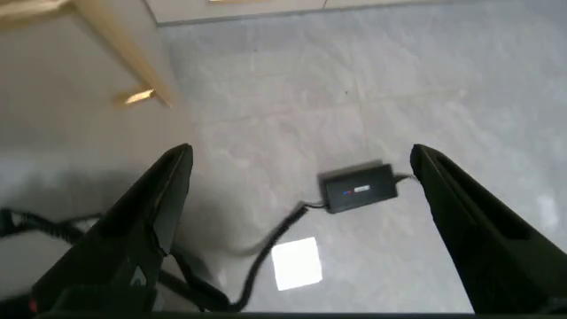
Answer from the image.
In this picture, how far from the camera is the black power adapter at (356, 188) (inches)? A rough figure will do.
33 in.
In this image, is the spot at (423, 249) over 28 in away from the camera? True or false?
True.
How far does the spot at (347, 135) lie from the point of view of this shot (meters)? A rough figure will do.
0.87 m.
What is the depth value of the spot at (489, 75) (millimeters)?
961 mm.
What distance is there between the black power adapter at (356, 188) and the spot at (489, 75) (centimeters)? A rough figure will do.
62 cm.
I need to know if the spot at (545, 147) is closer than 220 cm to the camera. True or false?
True.
